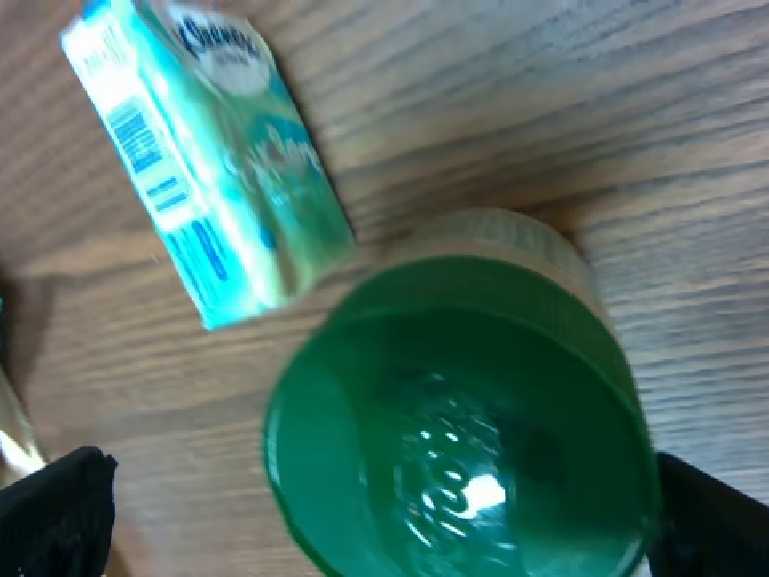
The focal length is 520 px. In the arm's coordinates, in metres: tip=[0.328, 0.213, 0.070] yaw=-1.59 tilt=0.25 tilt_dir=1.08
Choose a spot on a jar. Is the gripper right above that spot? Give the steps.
Jar: pixel (458, 433)
Where the gripper would land: (386, 476)
Gap right in the image: about 0.013 m
Gap up in the image: about 0.017 m
Image right, in the arm's axes = (cos(yaw), sin(yaw)) = (cos(-1.59), sin(-1.59)) = (-0.019, -1.000)
Image up, in the arm's axes = (-sin(yaw), cos(yaw)) = (1.000, -0.019)
Move = gap right * image right + gap up * image up = 0.013 * (-0.019, -1.000) + 0.017 * (1.000, -0.019) = (0.017, -0.013) m
New position = tip + move = (0.328, 0.213) + (0.017, -0.013) = (0.345, 0.200) m
Distance to move = sqrt(0.017^2 + (-0.013)^2) = 0.021 m
Lined up (within 0.02 m)? 0.021 >= 0.02, so no
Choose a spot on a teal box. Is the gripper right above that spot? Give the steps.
Teal box: pixel (209, 161)
Where the gripper would land: (386, 476)
Gap right in the image: about -0.047 m
Gap up in the image: about 0.053 m
Image right, in the arm's axes = (cos(yaw), sin(yaw)) = (cos(-1.59), sin(-1.59)) = (-0.019, -1.000)
Image up, in the arm's axes = (-sin(yaw), cos(yaw)) = (1.000, -0.019)
Move = gap right * image right + gap up * image up = -0.047 * (-0.019, -1.000) + 0.053 * (1.000, -0.019) = (0.054, 0.046) m
New position = tip + move = (0.328, 0.213) + (0.054, 0.046) = (0.382, 0.259) m
Distance to move = sqrt(0.054^2 + 0.046^2) = 0.071 m
Lined up (within 0.02 m)? 0.071 >= 0.02, so no
